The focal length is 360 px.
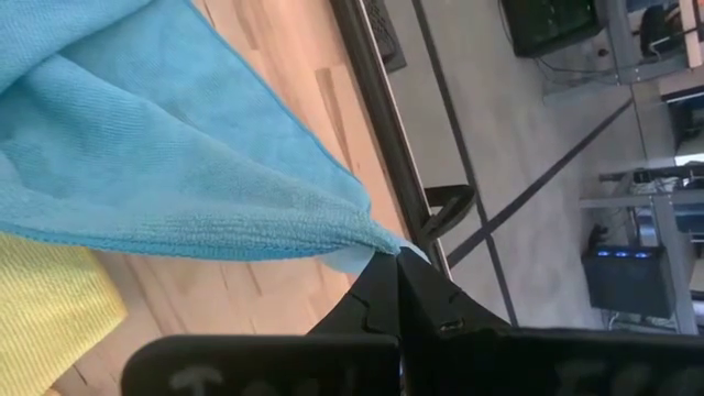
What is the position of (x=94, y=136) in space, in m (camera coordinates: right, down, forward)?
(-0.150, -0.036, 0.203)

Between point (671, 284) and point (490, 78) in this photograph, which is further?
point (671, 284)

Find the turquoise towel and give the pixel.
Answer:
(369,238)

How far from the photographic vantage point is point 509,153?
7.275 ft

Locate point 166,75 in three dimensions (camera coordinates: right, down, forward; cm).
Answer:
(-13.0, -8.6, 24.5)

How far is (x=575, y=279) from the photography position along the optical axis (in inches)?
106.21

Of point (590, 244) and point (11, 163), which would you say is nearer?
point (11, 163)

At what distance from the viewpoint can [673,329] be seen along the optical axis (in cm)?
265.4

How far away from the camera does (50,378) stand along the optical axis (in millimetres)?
188

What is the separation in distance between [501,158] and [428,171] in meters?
0.694

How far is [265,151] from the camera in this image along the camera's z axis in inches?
11.11

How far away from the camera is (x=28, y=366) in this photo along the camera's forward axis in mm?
184

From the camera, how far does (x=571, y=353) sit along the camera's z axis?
35 mm

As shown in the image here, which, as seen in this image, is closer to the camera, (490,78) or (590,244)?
(490,78)

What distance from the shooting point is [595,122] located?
3224 millimetres

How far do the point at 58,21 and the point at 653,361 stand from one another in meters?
0.279

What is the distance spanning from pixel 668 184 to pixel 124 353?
3.644 meters

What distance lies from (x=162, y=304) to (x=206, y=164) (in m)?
0.102
